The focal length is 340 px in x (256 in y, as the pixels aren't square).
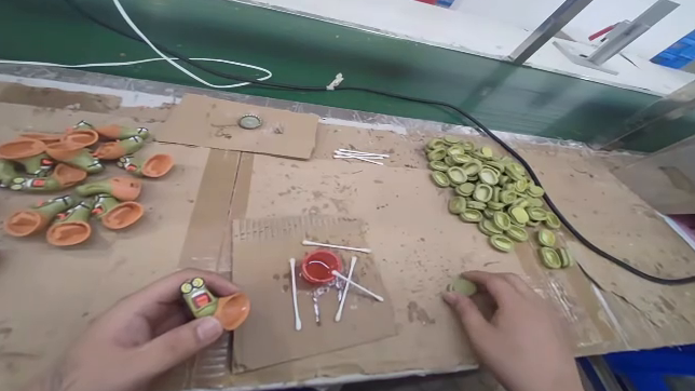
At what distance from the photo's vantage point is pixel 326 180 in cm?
45.5

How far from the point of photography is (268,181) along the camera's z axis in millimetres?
426

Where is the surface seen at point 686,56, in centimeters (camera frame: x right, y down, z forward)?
(185.9, -98.1, 162.3)

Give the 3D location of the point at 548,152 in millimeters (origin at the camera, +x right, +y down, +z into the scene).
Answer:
(395, -111, 650)

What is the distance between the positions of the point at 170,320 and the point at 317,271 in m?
0.14

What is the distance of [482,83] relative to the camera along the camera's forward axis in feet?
3.05

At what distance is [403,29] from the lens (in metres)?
0.79

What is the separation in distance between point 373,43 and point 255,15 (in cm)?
28.4

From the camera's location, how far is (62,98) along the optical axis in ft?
1.33

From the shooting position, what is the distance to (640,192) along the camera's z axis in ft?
2.15

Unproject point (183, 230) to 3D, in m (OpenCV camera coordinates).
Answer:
(-0.167, 0.044, 0.369)

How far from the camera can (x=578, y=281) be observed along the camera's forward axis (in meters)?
0.49

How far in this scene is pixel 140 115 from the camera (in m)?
0.42

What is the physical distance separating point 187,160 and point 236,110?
119 millimetres

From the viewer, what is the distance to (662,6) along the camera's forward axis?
88.5cm

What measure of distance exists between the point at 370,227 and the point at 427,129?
0.890 feet
